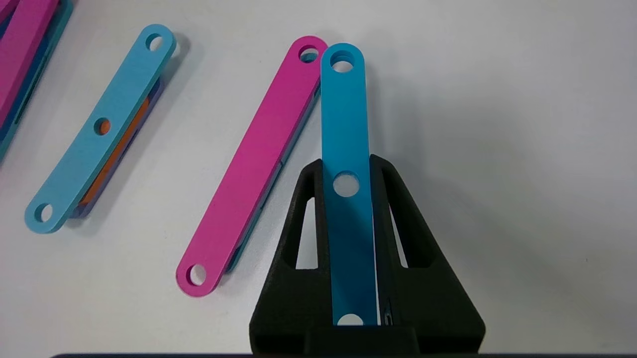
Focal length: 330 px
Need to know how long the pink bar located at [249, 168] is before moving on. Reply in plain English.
The object referred to as the pink bar located at [249, 168] is roughly 12.9 centimeters long.
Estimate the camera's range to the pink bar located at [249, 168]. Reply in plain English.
The pink bar located at [249, 168] is at a depth of 14.5 centimeters.
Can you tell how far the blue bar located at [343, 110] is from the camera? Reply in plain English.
From the lens, the blue bar located at [343, 110] is about 12.9 centimeters away.
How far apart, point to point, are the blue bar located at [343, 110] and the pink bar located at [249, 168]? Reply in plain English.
The 3D distance between the blue bar located at [343, 110] and the pink bar located at [249, 168] comes to 5.0 centimeters.
